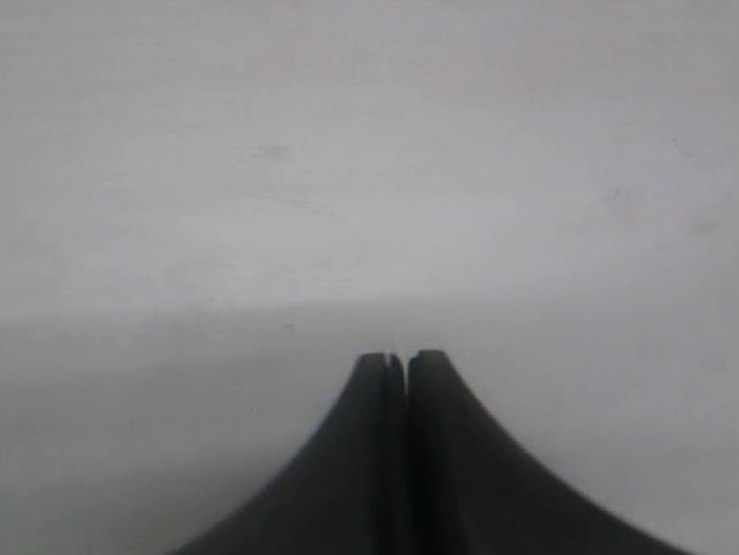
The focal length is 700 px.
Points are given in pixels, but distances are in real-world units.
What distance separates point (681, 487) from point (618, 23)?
0.188m

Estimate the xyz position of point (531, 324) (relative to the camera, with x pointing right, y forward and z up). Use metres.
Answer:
(0.064, 0.274, -0.018)

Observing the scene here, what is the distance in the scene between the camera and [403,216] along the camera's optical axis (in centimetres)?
27.0

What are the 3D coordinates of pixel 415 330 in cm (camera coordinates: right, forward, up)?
(1.8, 26.9, -2.0)

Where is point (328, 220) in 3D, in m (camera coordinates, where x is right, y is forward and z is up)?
(-0.015, 0.267, 0.022)

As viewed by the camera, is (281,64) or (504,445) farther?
(281,64)

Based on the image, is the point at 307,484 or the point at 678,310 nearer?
the point at 307,484

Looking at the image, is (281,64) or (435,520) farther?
(281,64)

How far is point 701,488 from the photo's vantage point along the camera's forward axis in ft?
0.914

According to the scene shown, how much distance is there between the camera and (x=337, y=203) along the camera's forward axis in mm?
267

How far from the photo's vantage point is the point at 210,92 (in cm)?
26.4

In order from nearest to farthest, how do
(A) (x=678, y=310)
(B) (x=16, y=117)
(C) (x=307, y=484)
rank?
(C) (x=307, y=484) → (B) (x=16, y=117) → (A) (x=678, y=310)

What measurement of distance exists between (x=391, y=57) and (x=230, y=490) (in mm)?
173

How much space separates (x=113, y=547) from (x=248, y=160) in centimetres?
14.5

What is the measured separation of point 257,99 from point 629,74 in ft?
0.492

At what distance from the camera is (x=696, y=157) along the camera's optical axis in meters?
0.283

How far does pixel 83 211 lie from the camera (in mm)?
258

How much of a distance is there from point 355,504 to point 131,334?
20.5 centimetres

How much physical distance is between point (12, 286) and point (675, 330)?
0.821 feet

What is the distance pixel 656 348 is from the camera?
10.97 inches

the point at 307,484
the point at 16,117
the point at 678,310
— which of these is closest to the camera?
the point at 307,484

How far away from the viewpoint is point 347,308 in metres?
0.267

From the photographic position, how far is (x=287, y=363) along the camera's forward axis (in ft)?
0.865
